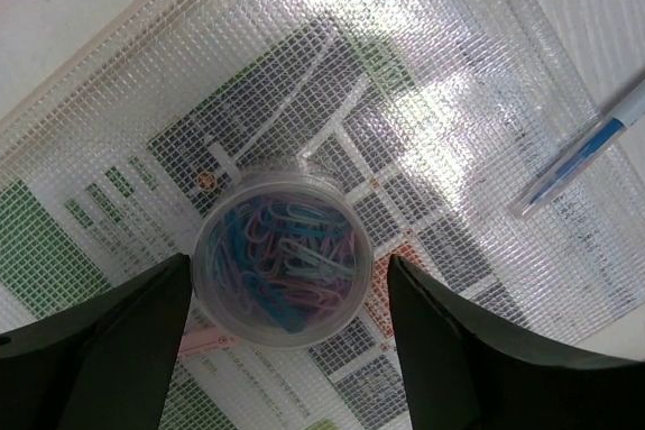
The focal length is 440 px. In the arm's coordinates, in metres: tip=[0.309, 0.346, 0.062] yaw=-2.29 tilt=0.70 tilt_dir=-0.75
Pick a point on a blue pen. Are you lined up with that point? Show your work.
Blue pen: pixel (642, 98)
Where the gripper would land if it went straight down: (289, 265)
Error right in the image ≈ 0.143 m
Error up in the image ≈ 0.060 m
Image right, in the arm's axes = (cos(yaw), sin(yaw)) = (cos(-2.29), sin(-2.29)) = (-0.659, -0.752)
Image up, in the arm's axes = (-sin(yaw), cos(yaw)) = (0.752, -0.659)
Move = error right × image right + error up × image up = 0.143 × (-0.659, -0.752) + 0.060 × (0.752, -0.659) = (-0.049, -0.147) m
Goal = tip + move = (0.309, 0.346) + (-0.049, -0.147) = (0.260, 0.199) m
Length of the move = √((-0.049)² + (-0.147)²) = 0.155 m
Lined up (within 0.02 m)? 0.155 ≥ 0.02, so no
